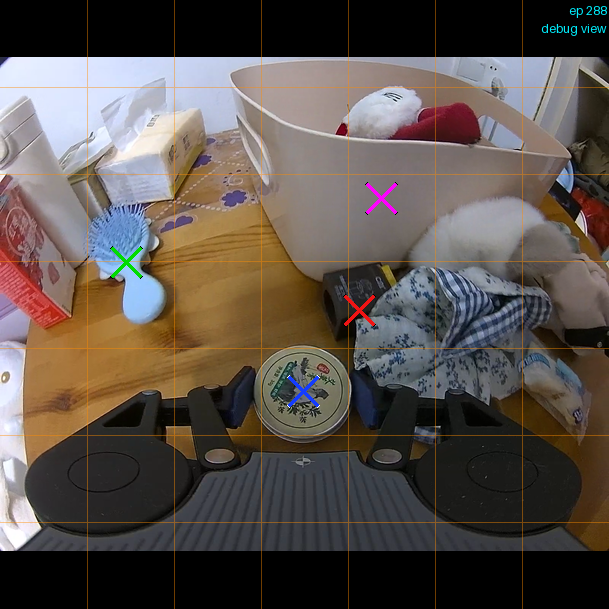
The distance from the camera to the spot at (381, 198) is 0.124 m.
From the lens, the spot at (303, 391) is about 0.124 m away.
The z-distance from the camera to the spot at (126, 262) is 0.191 m.
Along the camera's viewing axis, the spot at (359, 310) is 0.157 m out.
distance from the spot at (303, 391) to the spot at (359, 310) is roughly 0.058 m
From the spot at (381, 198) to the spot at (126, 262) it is 0.190 m.
